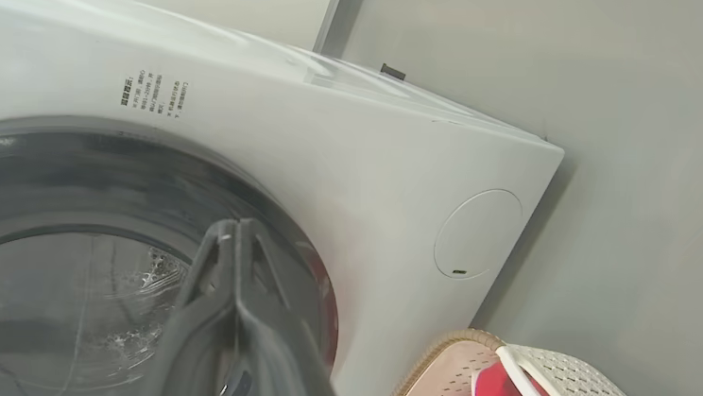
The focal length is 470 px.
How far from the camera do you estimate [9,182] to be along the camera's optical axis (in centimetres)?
30.6

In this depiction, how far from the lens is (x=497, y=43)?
72.5 cm

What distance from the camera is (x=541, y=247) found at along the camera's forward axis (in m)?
0.592

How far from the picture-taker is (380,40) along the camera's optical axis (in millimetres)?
1025

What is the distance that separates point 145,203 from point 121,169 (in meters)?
0.037

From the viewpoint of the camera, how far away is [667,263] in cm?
47.5

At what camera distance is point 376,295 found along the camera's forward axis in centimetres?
52.2

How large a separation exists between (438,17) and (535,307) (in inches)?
20.54

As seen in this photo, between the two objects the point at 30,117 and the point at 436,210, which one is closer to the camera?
the point at 30,117

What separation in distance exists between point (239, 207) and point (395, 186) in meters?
0.168

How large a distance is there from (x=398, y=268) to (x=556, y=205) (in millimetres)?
204

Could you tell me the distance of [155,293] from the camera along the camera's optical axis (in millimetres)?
451

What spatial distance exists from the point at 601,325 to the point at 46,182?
1.746ft

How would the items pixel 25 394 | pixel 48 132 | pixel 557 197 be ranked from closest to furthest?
pixel 48 132 < pixel 25 394 < pixel 557 197

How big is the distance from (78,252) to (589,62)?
58.3cm

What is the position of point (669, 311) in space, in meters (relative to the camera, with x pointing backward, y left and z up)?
(-0.464, -0.277, -0.101)

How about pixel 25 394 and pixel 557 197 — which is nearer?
pixel 25 394

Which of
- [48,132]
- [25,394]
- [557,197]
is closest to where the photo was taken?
[48,132]

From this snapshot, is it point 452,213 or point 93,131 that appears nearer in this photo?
point 93,131

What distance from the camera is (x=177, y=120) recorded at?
0.370 meters

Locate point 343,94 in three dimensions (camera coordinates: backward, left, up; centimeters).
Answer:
(-42.8, 0.9, 9.2)

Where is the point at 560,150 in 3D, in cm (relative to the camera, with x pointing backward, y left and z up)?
(-56.2, -22.1, 5.0)

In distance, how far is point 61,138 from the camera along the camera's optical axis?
1.016 feet
